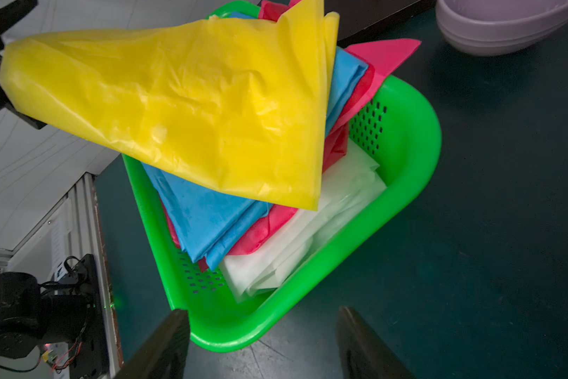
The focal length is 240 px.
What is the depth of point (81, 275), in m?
0.426
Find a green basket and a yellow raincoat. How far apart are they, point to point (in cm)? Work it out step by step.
Green basket: pixel (421, 131), depth: about 18.0 cm
Yellow raincoat: pixel (202, 105), depth: about 19.1 cm
Gap across the image: about 17.1 cm
Depth gap = 19.1 - 18.0 = 1.1 cm
Distance = sqrt(gap across the image^2 + depth gap^2) = sqrt(17.1^2 + 1.1^2) = 17.1 cm
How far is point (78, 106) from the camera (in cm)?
17.9
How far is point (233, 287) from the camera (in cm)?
24.7
